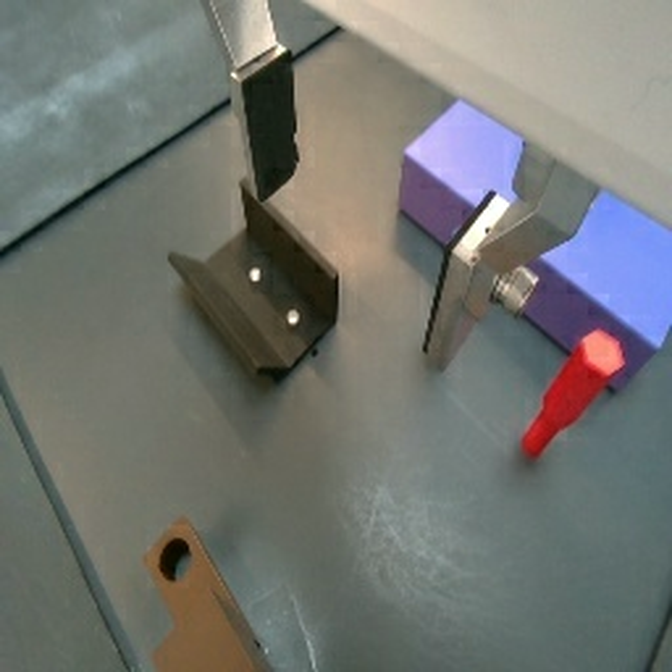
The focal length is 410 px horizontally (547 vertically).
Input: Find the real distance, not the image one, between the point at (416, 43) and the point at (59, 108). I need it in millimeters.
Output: 463 mm
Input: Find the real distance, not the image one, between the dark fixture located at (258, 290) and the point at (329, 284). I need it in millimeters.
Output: 73 mm
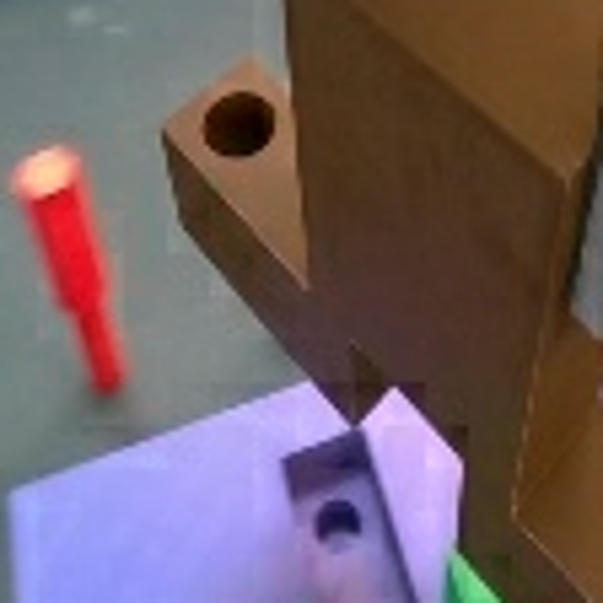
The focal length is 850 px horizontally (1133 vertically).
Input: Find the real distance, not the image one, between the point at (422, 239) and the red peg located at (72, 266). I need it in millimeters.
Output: 241 mm
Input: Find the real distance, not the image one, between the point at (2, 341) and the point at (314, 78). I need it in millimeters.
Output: 322 mm
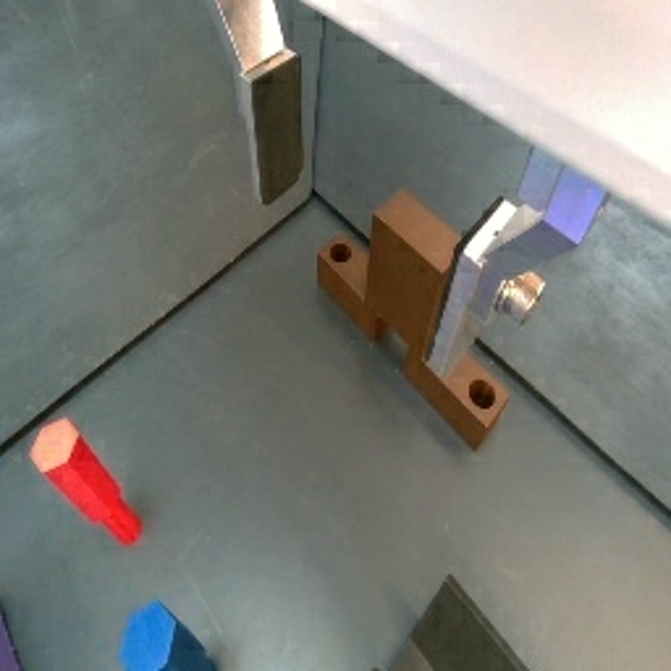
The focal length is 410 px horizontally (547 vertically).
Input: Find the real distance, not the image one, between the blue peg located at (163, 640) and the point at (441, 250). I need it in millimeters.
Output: 220 mm
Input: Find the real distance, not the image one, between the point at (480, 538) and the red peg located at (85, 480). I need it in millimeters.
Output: 247 mm
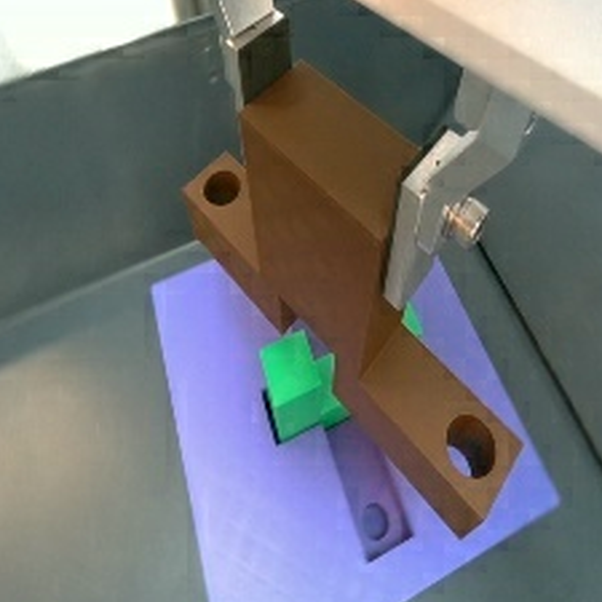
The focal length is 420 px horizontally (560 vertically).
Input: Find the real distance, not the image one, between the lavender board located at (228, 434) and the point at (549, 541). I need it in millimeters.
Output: 251 mm
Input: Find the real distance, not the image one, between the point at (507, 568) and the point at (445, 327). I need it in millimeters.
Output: 142 mm
